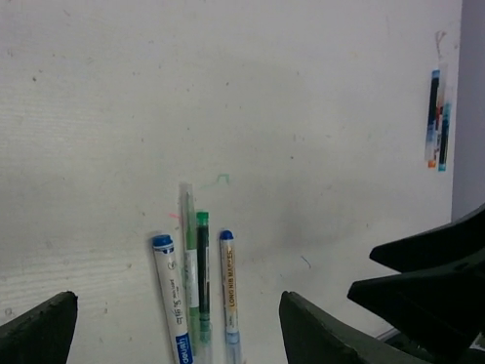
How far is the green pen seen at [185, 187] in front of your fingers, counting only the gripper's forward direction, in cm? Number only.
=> 15.3
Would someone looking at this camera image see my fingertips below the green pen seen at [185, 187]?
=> yes
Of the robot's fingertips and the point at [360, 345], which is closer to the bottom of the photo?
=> the point at [360, 345]
